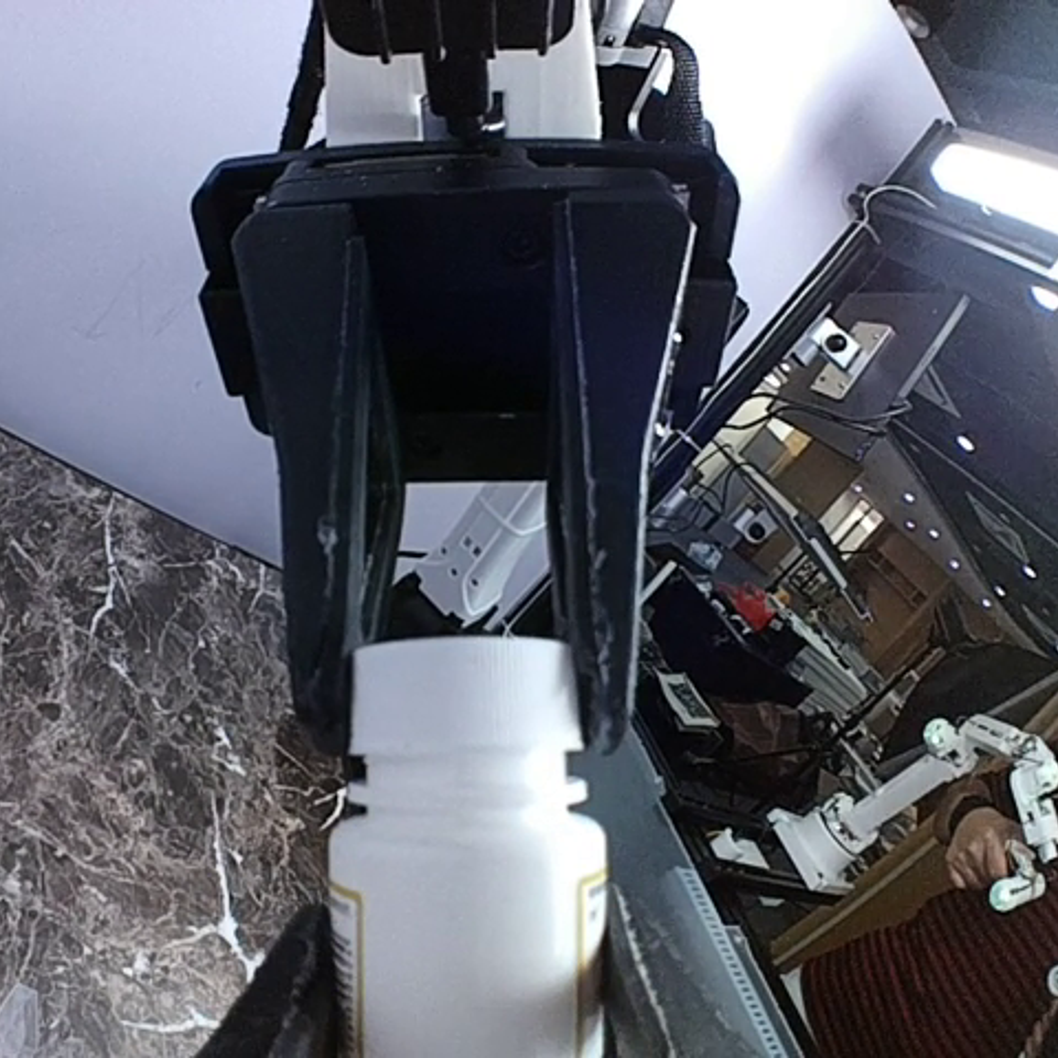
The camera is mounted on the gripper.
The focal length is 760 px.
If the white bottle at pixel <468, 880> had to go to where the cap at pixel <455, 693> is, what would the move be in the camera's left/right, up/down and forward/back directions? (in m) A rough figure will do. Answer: left 0.00, then up 0.02, then forward 0.01
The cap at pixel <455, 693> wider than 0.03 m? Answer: no
